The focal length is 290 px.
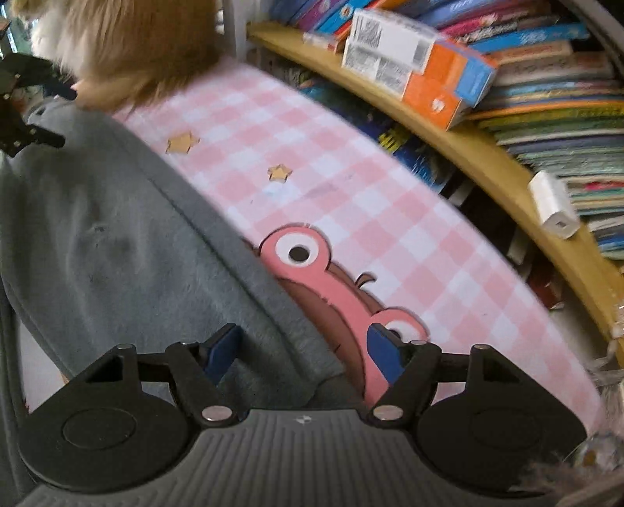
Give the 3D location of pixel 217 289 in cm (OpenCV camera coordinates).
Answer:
(-5.1, 1.8, 16.9)

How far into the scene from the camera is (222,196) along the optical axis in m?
0.224

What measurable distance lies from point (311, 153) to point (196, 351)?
210 millimetres

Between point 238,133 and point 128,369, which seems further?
point 238,133

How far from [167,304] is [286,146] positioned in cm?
17.6

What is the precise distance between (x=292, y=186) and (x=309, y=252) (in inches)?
2.50

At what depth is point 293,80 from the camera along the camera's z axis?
374mm

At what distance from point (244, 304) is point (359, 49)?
0.272m

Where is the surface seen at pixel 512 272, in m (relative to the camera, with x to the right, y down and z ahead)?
(0.187, 0.012, 0.211)

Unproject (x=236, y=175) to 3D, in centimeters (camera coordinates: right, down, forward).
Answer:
(-5.6, -7.0, 23.6)

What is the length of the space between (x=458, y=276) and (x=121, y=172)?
0.296 metres

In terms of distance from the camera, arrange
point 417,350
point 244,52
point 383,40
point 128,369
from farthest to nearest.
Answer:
1. point 244,52
2. point 383,40
3. point 417,350
4. point 128,369

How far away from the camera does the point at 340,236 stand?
0.214 metres

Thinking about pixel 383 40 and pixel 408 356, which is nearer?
pixel 408 356

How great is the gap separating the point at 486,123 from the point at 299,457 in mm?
322

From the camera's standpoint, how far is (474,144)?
0.761ft

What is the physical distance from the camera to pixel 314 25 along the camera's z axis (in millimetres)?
313

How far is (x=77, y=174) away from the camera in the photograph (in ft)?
0.690

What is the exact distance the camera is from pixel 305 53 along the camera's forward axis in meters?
0.299

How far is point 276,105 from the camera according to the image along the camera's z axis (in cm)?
29.3

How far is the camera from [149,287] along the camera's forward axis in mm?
166

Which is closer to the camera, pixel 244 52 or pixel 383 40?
pixel 383 40

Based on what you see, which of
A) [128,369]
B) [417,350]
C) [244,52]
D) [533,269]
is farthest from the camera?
[244,52]
